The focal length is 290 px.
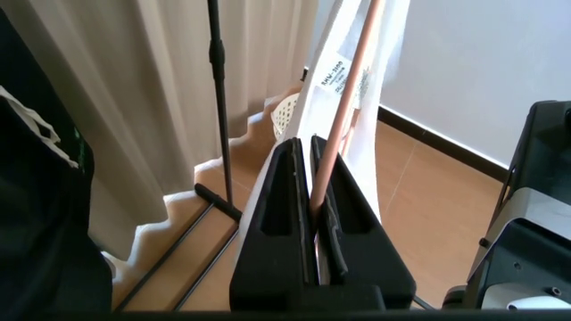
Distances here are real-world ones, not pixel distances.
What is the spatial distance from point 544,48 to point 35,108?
1461mm

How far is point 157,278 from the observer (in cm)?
108.5

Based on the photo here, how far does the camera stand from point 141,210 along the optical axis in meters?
1.064

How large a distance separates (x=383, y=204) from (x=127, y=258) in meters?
1.117

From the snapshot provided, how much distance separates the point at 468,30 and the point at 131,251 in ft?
5.172

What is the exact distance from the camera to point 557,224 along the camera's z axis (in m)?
0.315

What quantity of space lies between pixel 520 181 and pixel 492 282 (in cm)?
13.8

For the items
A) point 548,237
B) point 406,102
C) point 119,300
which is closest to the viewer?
point 548,237

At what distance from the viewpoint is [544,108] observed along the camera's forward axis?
17.27 inches

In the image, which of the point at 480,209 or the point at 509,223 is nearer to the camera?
the point at 509,223

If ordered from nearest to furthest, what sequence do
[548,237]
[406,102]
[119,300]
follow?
[548,237]
[119,300]
[406,102]

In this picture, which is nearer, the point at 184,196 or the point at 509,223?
the point at 509,223

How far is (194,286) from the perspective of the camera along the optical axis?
1.073 m

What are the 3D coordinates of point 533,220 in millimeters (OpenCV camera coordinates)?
(279, 66, 317)

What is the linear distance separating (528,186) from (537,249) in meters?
0.078

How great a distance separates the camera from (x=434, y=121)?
1.486 meters

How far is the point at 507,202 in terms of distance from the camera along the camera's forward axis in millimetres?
350

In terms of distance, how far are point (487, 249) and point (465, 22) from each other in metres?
1.118

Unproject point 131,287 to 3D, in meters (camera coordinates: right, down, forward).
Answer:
(-0.557, 0.465, 1.055)

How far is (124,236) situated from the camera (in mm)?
1033

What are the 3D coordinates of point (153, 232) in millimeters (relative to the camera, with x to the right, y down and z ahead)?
(-532, 293, 1187)

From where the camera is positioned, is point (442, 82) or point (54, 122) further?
point (442, 82)

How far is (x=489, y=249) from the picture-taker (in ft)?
1.086
